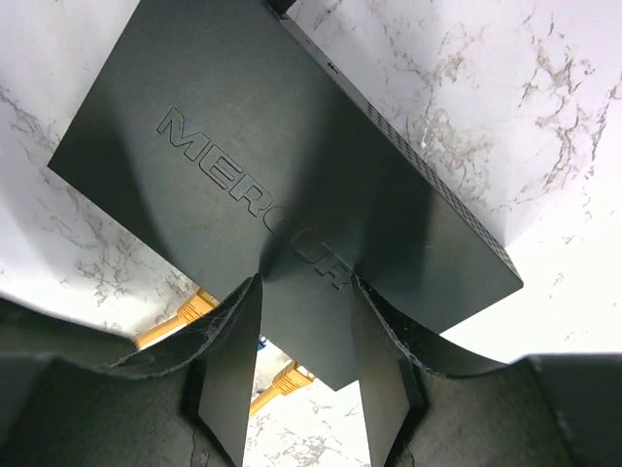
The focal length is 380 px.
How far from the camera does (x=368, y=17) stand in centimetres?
12.7

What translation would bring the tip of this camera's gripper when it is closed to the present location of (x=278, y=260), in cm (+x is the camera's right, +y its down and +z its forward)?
(-1.0, -1.1, 0.1)

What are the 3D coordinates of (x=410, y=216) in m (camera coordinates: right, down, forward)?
(0.035, -0.006, 0.133)

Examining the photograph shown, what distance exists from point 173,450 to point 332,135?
0.314 ft

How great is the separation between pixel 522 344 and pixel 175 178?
0.579 feet

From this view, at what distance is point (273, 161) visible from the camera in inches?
5.13

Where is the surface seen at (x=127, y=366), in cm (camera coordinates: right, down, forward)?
(-3.3, 2.4, 6.8)

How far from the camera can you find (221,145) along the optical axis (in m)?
0.130

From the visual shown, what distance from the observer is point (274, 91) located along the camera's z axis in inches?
4.66

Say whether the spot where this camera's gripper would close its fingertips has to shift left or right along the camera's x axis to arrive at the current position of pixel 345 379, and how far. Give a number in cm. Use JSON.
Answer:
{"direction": "right", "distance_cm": 1.9}

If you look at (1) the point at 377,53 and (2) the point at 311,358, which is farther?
(2) the point at 311,358

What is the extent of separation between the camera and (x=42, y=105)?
6.30 inches

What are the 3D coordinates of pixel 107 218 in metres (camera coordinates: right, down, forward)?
(-0.098, -0.008, 0.184)

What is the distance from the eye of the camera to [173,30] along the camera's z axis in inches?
4.46

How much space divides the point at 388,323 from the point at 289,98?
74 mm

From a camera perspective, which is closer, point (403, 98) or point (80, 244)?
point (403, 98)

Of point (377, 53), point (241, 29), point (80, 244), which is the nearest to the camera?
point (241, 29)

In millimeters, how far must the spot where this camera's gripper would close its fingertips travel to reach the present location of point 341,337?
33

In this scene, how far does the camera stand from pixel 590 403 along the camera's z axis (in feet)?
0.102

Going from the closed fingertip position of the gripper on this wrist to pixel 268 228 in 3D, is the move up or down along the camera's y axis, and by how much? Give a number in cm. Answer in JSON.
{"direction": "up", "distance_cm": 2.3}

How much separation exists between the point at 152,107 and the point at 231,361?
8.7cm

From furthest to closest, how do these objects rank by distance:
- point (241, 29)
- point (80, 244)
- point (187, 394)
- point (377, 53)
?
1. point (80, 244)
2. point (377, 53)
3. point (241, 29)
4. point (187, 394)

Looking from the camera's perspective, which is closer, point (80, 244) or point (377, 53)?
point (377, 53)

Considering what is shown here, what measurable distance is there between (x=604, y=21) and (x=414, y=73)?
0.058 meters

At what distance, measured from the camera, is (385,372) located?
0.084m

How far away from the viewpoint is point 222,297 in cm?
16.4

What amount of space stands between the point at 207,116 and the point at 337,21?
55mm
